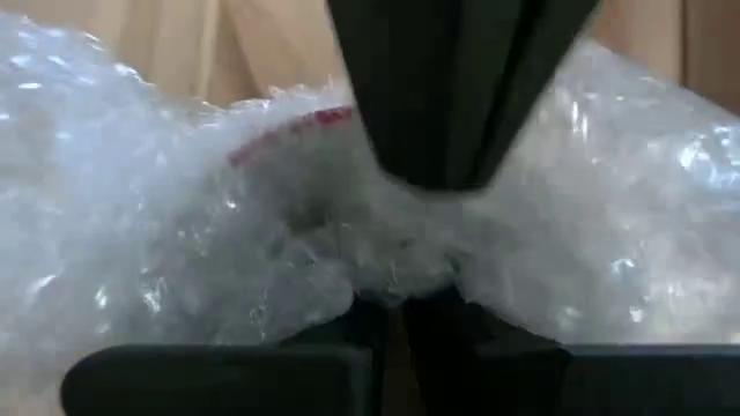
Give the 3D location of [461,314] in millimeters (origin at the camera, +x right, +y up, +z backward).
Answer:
(17, -19, -68)

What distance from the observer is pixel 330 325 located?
6.5 cm

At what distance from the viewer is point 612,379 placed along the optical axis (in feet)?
0.120

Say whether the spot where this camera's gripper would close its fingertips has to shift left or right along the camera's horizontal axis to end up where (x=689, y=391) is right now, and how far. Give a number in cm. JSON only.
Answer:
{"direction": "right", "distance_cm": 2.1}

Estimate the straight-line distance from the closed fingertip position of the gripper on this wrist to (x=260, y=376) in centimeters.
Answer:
7.7

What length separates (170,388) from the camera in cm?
3.6

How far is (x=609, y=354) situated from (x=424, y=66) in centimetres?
3.2

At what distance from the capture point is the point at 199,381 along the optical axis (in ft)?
0.117

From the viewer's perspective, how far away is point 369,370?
4.6 cm

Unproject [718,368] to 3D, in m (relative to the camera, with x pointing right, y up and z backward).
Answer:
(0.034, -0.015, -0.036)

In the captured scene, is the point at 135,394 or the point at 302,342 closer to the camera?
the point at 135,394

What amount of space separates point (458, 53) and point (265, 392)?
0.035 meters

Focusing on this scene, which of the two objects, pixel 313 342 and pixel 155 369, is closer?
pixel 155 369

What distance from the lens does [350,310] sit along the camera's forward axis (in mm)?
70

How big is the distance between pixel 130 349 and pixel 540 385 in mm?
41

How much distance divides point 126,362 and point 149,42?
0.487ft

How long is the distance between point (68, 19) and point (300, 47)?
8.8 centimetres

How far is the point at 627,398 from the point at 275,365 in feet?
0.115

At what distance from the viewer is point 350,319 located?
6.6cm

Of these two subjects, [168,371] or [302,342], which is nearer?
[168,371]

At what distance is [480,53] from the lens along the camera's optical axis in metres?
0.028

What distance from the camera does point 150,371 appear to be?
0.115 feet

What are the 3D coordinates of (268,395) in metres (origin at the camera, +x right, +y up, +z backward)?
(-0.010, -0.018, -0.036)

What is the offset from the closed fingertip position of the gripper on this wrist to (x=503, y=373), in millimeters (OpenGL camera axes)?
(6, -2, 62)
